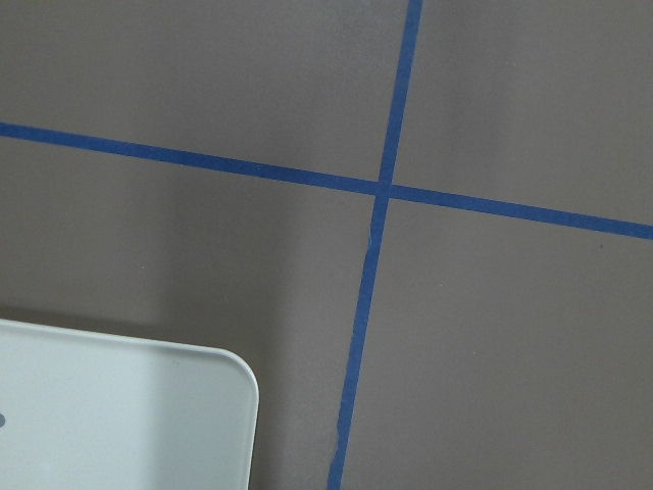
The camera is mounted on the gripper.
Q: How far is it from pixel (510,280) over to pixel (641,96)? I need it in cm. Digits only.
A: 16
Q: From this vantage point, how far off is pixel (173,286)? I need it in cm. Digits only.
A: 35
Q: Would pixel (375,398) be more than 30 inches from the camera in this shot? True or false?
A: false
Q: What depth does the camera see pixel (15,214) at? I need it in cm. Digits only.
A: 35
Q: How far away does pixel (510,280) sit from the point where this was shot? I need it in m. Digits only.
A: 0.35
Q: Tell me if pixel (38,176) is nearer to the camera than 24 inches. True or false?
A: true
